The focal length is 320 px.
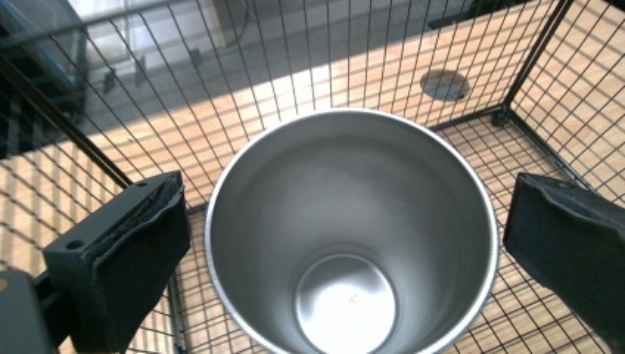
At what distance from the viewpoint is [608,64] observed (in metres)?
0.328

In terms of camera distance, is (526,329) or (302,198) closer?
(302,198)

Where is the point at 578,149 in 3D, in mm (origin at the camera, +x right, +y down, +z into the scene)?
(230, -24, 275)

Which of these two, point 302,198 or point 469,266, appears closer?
point 469,266

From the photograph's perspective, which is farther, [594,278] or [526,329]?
[526,329]

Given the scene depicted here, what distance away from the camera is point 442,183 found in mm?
110

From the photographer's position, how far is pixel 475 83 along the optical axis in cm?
32.2

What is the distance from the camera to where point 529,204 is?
0.075 meters

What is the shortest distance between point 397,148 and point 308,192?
0.042 metres

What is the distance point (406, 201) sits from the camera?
128mm

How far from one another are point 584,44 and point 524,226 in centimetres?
39.5

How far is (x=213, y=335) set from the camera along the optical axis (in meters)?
0.209

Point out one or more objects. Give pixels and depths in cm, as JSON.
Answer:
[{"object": "basket", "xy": [509, 111], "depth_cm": 28.1}]

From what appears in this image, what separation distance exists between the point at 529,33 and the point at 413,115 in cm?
19.5

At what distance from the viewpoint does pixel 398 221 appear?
13.3cm

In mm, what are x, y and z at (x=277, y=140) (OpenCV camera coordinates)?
(-13, -13, 118)

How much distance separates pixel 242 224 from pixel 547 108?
321 mm

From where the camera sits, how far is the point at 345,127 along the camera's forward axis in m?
0.119
